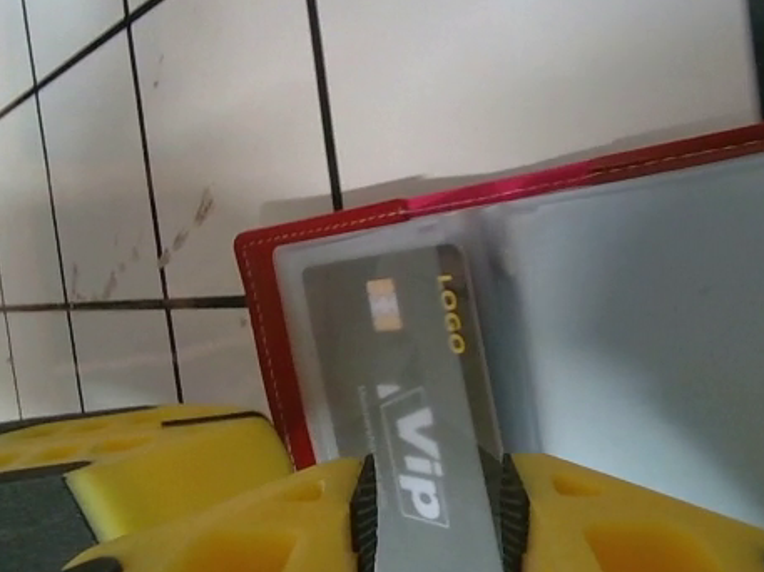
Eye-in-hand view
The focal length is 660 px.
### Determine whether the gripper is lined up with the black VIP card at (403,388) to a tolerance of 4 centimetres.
yes

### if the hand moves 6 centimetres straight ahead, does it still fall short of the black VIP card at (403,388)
no

